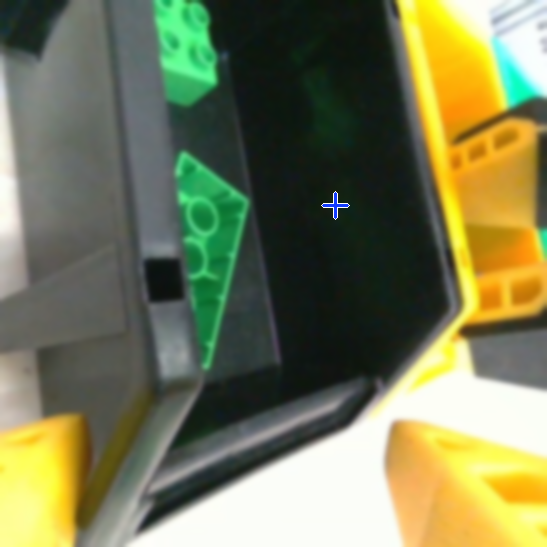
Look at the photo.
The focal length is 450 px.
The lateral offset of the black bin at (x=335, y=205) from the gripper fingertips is 1.5in right.
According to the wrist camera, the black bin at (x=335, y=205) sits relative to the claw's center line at 0.8in up.
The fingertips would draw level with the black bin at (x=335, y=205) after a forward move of 4.0in.
